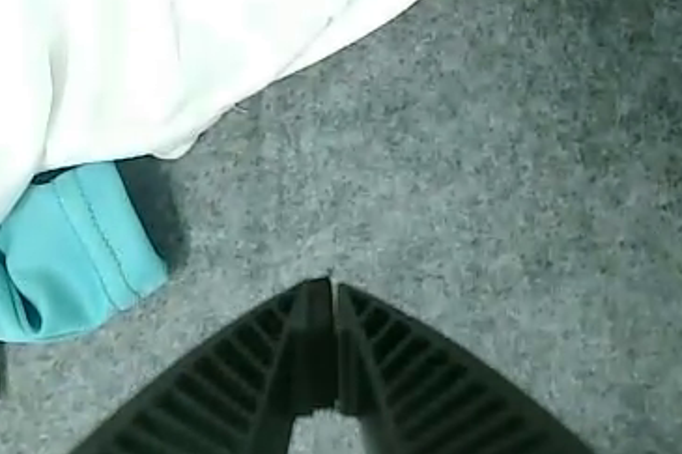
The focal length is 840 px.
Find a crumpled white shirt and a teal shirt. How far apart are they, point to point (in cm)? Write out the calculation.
Crumpled white shirt: pixel (51, 28), depth ≈ 22.6 cm
Teal shirt: pixel (58, 277), depth ≈ 24.5 cm
Offset in the image plane ≈ 6.9 cm
Depth offset = 24.5 - 22.6 = 1.9 cm
Total distance = sqrt(offset in the image plane^2 + depth offset^2) = sqrt(6.9^2 + 1.9^2) = 7.2 cm
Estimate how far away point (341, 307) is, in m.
0.126
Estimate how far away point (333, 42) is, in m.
0.246
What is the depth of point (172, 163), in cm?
25.7
